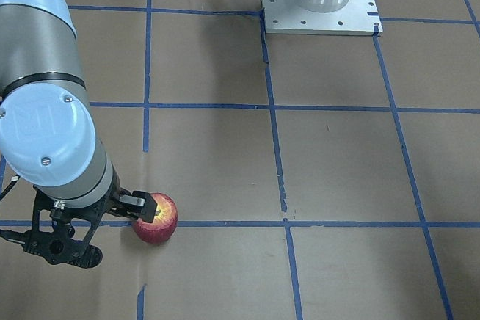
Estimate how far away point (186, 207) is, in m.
0.869
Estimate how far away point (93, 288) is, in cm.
79.7
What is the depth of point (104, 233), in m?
0.845
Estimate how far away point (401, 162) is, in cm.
93.8
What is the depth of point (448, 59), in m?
1.061
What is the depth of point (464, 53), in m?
1.081
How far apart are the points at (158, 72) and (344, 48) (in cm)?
39.5
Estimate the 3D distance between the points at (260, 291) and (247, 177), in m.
0.200
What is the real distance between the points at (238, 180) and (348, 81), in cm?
32.8
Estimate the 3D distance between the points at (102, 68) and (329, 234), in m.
0.531
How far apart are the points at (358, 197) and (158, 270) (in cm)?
37.2
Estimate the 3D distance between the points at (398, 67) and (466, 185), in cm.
27.3
